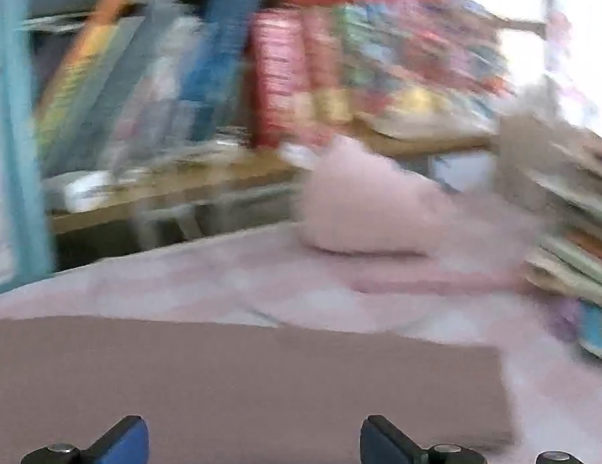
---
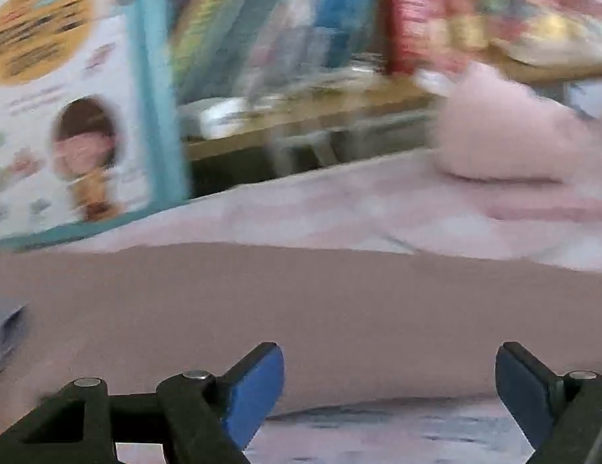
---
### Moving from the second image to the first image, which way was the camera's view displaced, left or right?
Right

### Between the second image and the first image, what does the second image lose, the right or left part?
Right

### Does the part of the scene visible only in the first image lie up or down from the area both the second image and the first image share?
Up

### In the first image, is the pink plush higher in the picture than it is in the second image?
No

